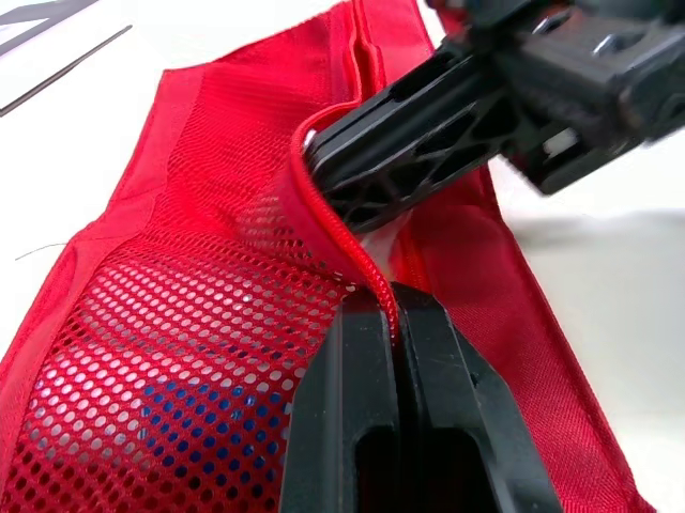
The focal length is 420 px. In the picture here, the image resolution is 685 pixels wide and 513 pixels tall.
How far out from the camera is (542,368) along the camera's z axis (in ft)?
0.373

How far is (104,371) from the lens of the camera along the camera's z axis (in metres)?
0.115

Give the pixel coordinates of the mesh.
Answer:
(183, 410)

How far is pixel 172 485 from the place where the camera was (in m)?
0.092

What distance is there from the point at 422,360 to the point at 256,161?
0.139 m

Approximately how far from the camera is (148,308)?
0.420 feet

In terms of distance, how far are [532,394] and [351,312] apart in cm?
6.4

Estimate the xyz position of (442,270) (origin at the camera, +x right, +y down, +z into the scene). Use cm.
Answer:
(3.2, 0.4, 13.6)

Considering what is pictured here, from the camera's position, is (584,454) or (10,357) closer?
(584,454)

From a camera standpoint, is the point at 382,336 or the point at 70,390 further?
the point at 70,390

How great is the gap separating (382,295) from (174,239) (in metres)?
0.108

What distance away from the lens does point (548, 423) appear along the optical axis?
4.03 inches

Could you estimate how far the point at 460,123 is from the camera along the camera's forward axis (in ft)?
0.329

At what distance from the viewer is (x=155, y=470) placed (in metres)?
0.094

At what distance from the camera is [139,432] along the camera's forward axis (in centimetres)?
10.0

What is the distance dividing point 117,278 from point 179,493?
8.1 cm

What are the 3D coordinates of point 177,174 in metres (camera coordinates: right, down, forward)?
(-0.076, -0.037, 0.191)

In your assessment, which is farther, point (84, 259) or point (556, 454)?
point (84, 259)
